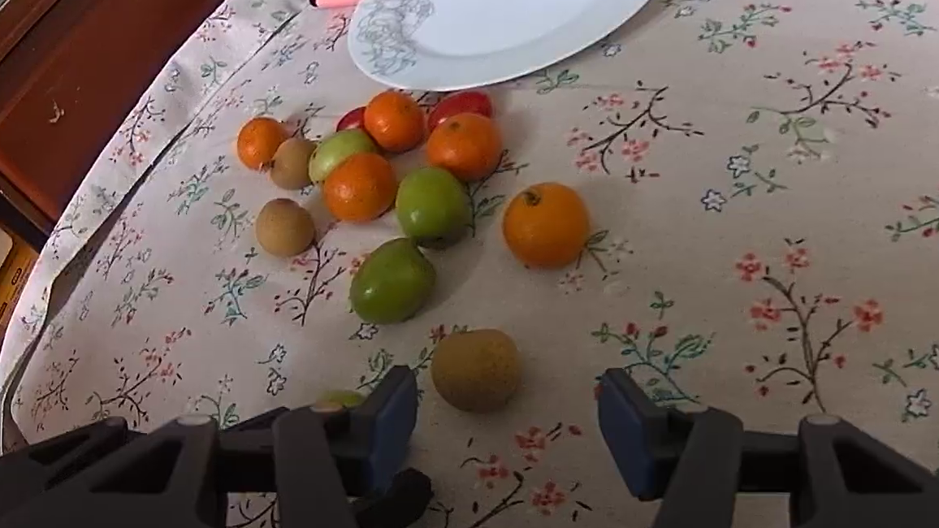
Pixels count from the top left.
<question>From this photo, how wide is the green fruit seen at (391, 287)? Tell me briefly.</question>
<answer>The green fruit seen at (391, 287): about 0.035 metres.</answer>
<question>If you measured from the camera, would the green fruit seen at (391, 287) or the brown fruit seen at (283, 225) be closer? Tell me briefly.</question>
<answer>The green fruit is nearer.</answer>
